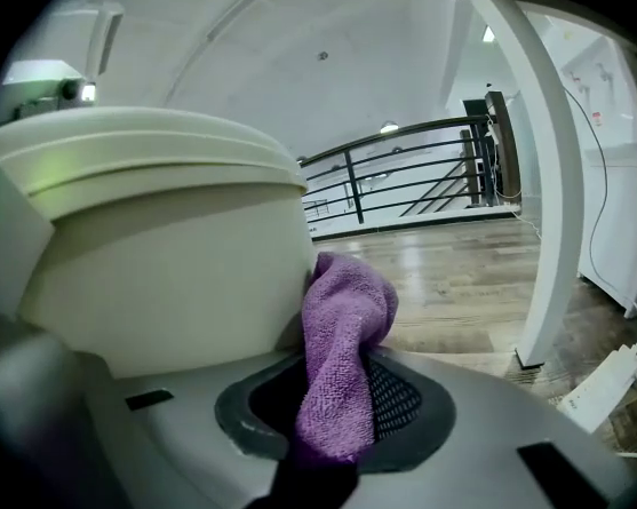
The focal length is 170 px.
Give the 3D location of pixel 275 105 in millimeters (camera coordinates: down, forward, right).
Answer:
(-3542, 3406, -1113)

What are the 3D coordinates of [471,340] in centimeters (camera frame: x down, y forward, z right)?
(20.2, 28.8, 35.7)

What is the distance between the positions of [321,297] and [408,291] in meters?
0.594

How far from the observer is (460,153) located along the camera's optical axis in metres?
2.059

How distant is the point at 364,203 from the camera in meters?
2.015

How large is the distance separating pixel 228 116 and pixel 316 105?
2140 mm

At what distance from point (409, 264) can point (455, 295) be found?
33.9 centimetres

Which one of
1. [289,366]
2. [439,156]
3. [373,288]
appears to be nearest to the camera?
[289,366]

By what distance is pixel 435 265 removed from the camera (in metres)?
0.692

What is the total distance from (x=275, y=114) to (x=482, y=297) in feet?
17.032

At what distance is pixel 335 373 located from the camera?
7.2 cm

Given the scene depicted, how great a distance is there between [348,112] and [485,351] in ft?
18.134

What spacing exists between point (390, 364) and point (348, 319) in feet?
0.102

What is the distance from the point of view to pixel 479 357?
23.9cm

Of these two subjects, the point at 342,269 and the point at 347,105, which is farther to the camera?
the point at 347,105

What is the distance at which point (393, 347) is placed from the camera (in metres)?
0.368

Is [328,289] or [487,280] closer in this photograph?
[328,289]

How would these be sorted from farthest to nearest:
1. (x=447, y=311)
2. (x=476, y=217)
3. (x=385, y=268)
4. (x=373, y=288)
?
1. (x=476, y=217)
2. (x=385, y=268)
3. (x=447, y=311)
4. (x=373, y=288)

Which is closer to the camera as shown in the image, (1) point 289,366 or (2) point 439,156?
(1) point 289,366

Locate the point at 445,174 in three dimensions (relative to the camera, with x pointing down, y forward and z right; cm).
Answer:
(-138.3, 231.5, 209.5)

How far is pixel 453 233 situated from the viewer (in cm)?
104.9

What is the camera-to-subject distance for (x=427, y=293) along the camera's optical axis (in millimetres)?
527

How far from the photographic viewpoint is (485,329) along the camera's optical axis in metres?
0.291
